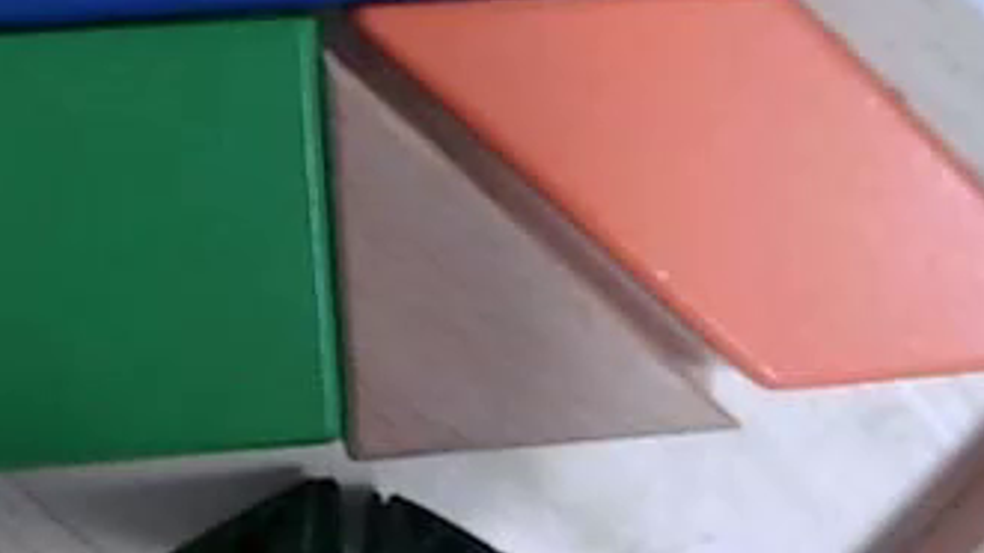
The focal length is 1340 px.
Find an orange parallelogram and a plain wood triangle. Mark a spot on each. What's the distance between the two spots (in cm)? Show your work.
Orange parallelogram: pixel (759, 173), depth ≈ 11.4 cm
Plain wood triangle: pixel (462, 322), depth ≈ 11.3 cm
Gap across the image ≈ 2.8 cm
Depth gap = 11.4 - 11.3 = 0.1 cm
Total distance = sqrt(gap across the image^2 + depth gap^2) = sqrt(2.8^2 + 0.1^2) = 2.8 cm
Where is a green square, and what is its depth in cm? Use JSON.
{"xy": [99, 230], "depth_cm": 10.9}
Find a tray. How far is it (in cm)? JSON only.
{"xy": [908, 22], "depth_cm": 11.4}
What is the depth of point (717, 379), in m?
0.13
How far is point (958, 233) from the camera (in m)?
0.12
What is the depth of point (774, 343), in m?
0.12
